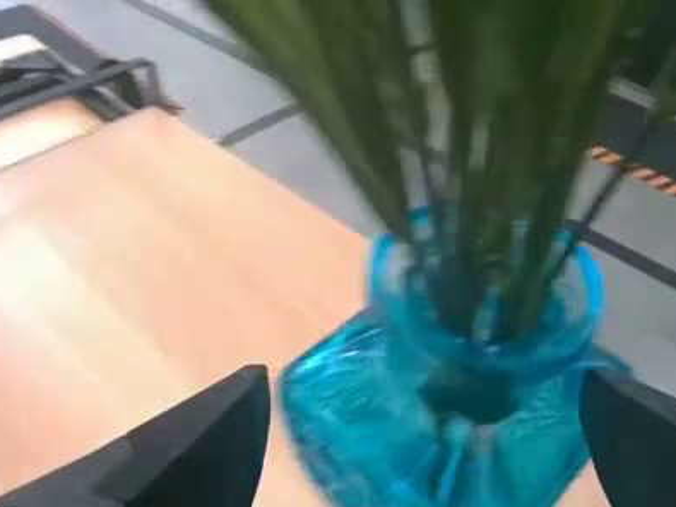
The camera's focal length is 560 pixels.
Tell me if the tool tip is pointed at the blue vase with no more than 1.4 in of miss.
Yes
